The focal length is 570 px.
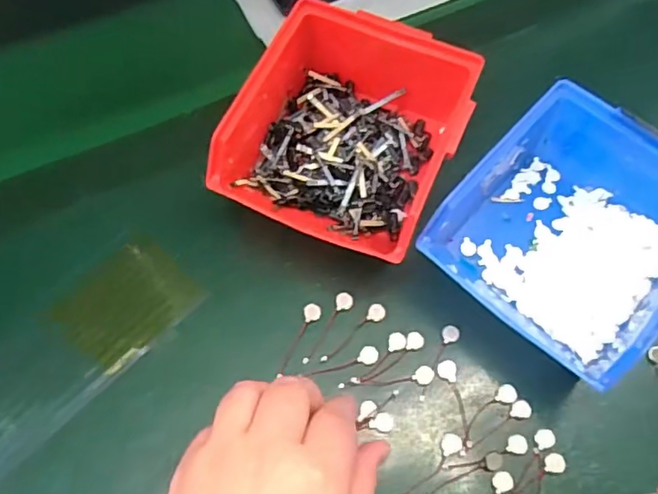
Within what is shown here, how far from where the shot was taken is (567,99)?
322mm

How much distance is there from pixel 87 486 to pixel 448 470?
185mm

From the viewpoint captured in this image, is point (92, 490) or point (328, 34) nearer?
point (92, 490)

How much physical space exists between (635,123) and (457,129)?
104 millimetres

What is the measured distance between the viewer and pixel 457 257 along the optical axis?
344 mm

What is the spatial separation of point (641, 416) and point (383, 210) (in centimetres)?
18.6

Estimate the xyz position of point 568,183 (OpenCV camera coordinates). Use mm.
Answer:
(158, -42, 366)

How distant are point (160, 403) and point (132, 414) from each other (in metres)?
0.02

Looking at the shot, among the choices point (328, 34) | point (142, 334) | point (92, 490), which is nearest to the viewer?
point (92, 490)

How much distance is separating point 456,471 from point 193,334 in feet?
0.53

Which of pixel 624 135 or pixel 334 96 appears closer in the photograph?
pixel 624 135

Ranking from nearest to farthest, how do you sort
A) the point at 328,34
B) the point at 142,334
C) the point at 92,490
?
the point at 92,490 → the point at 142,334 → the point at 328,34

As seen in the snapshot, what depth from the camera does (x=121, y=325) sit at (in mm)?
331

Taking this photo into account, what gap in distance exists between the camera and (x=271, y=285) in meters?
0.34

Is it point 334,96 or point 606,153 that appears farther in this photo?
point 334,96

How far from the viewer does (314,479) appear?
225mm

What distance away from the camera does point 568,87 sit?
0.32 m

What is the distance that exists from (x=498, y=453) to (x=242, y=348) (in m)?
0.15

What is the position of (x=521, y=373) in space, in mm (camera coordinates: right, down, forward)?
(107, 70, 312)

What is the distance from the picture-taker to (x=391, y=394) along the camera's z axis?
30.9 cm

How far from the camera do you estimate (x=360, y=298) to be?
0.33 metres

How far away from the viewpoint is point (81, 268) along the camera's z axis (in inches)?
13.66

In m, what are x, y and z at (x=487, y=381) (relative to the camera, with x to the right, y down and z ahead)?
(0.088, 0.074, 0.310)
